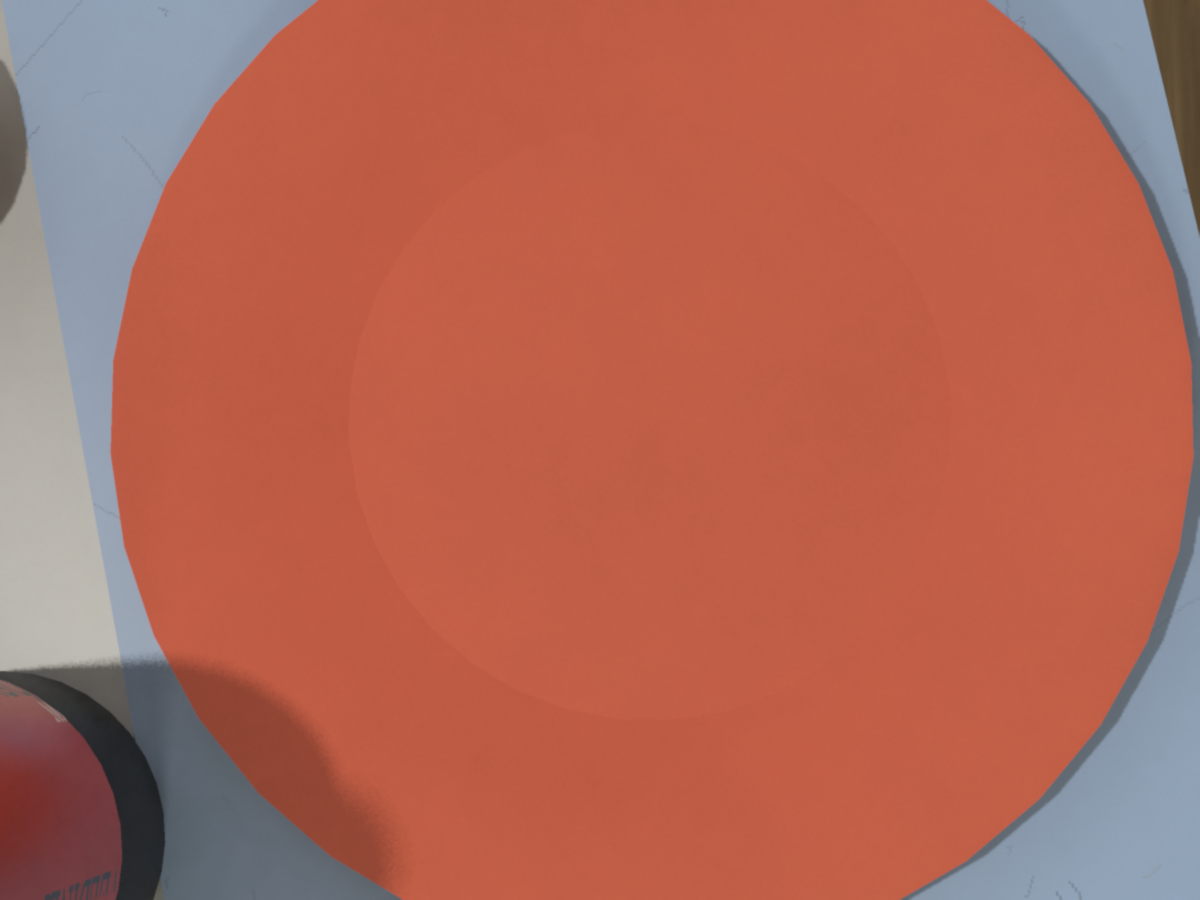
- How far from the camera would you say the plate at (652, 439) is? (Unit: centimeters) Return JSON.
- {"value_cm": 48.9}
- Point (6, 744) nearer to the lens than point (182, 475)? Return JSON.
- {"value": true}
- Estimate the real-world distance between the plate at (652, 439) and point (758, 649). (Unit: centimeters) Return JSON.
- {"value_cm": 5.3}
